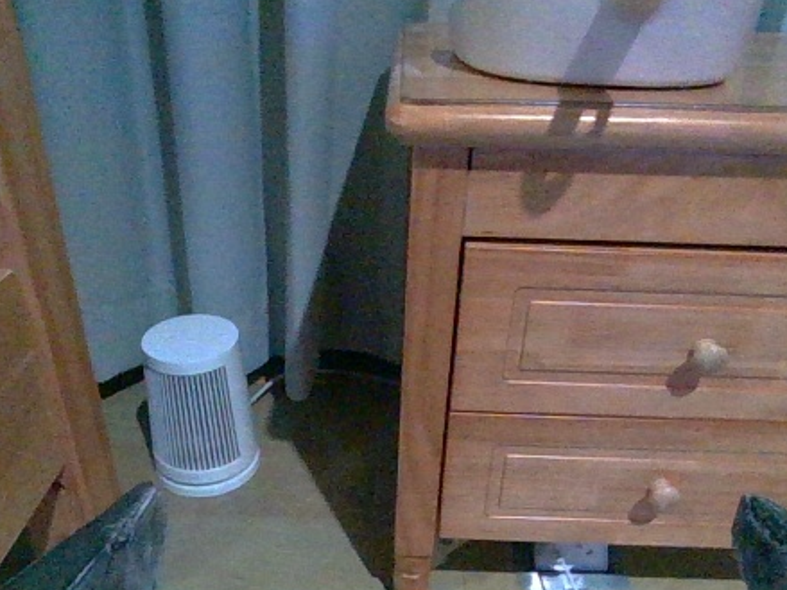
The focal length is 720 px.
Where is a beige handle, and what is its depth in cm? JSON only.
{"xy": [710, 355], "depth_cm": 53.1}
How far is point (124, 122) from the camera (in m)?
0.787
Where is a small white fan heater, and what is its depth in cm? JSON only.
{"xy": [203, 440], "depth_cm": 82.7}
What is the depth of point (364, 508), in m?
0.841
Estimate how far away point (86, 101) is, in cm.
75.1
